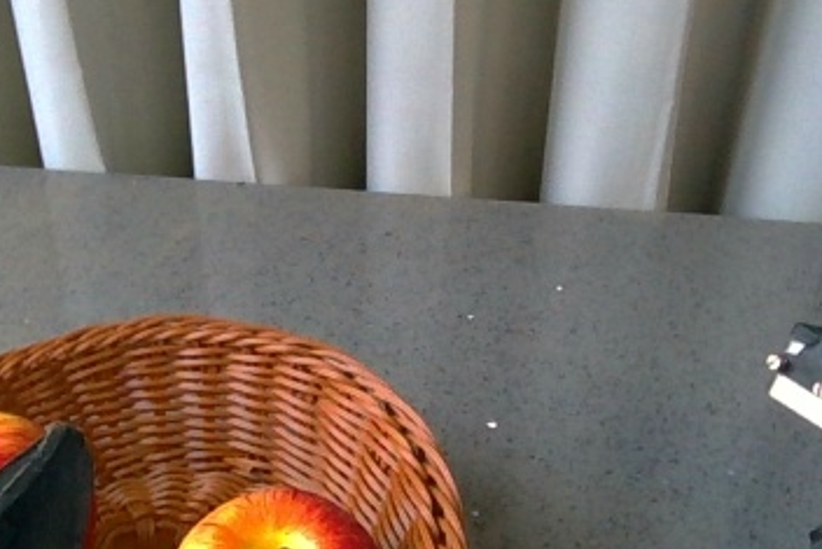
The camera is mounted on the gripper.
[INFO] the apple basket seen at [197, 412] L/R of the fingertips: left
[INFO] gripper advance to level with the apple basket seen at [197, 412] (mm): 249
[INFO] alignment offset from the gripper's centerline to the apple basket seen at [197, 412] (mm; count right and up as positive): (-87, -197)
